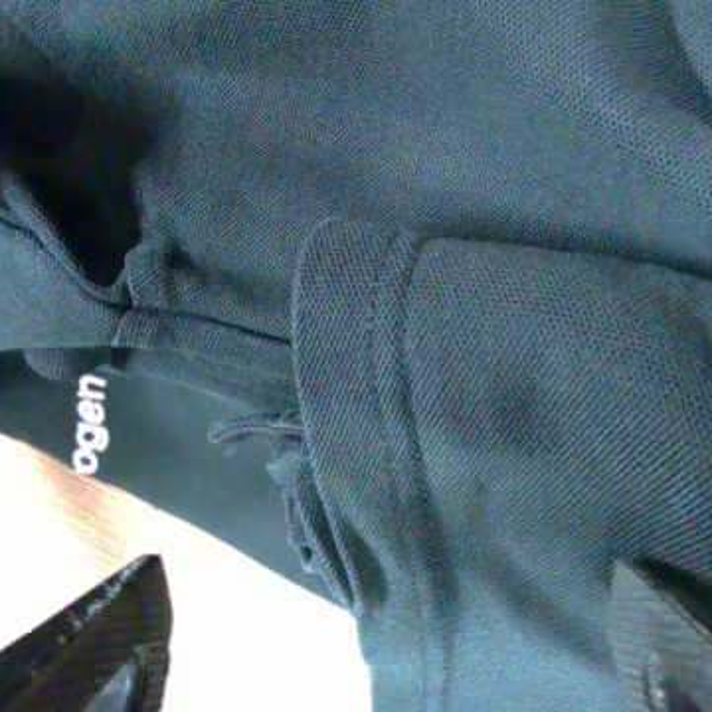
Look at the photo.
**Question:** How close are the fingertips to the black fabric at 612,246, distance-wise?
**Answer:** 2.6 inches

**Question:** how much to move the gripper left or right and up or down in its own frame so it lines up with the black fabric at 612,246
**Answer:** right by 1.4 inches and up by 1.7 inches

